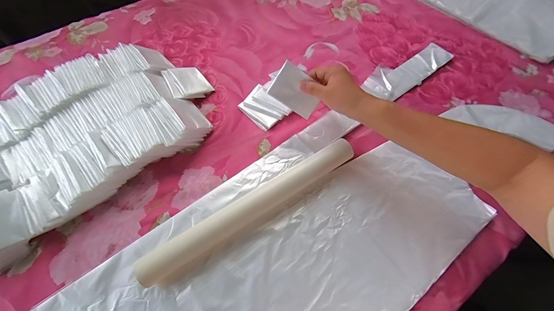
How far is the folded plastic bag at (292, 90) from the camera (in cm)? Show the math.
Edge pixels: (276, 75), (319, 103)
Physical size ≈ 8.6 cm
Size in pixels = √((319 − 276)² + (103 − 75)²) = 51 px
Focal length ≈ 230 px
Distance = focal length × physical size ÷ size in pixels = 230 × 8.6 ÷ 51 = 38.8 cm
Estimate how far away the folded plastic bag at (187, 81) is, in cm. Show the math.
Edge pixels: (161, 71), (214, 90)
Physical size ≈ 11.9 cm
Size in pixels = √((214 − 161)² + (90 − 71)²) = 56 px
Distance = focal length × physical size ÷ size in pixels = 230 × 11.9 ÷ 56 = 48.9 cm
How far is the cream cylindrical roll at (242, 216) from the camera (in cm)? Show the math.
Edge pixels: (137, 280), (351, 146)
Physical size ≈ 38.9 cm
Size in pixels = √((351 − 137)² + (280 − 146)²) = 252 px
Distance = focal length × physical size ÷ size in pixels = 230 × 38.9 ÷ 252 = 35.5 cm
